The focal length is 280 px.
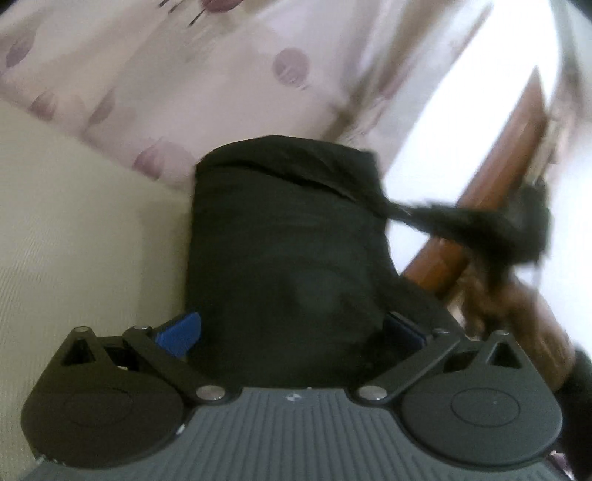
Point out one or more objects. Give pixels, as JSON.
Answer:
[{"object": "black garment", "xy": [285, 229]}]

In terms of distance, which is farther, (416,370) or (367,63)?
(367,63)

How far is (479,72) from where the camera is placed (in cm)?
63.8

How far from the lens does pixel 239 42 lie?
37.3 centimetres

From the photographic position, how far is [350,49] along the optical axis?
0.458m

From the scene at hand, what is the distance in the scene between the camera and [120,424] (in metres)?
0.043

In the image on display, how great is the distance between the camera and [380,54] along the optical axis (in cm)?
47.5

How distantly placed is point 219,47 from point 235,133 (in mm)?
171

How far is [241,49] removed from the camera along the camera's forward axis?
0.383 m

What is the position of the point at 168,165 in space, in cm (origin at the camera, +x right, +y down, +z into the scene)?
(-22.9, -15.3, 46.1)

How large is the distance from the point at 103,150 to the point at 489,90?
1.200m

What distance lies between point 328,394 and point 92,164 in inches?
16.02

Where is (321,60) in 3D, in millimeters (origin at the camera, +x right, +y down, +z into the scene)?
(61, -374, 454)

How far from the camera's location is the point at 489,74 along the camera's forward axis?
2.157 ft

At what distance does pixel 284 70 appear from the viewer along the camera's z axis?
0.441m

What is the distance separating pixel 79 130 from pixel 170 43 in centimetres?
21.6

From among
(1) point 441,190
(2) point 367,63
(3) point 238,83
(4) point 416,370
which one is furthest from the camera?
(1) point 441,190

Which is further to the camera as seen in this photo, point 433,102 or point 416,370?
point 433,102
